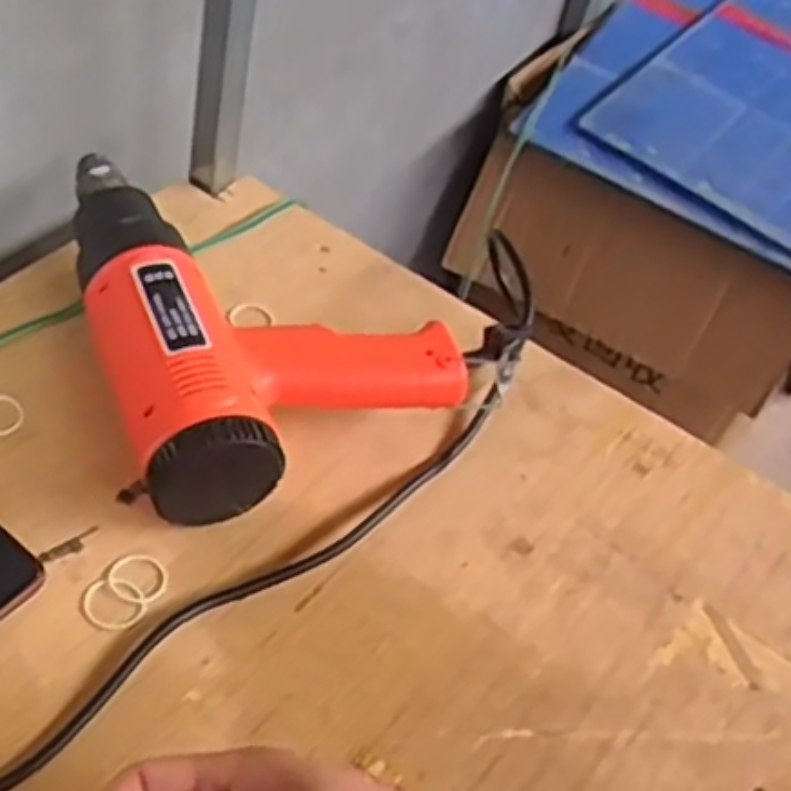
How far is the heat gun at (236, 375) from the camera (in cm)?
62.8
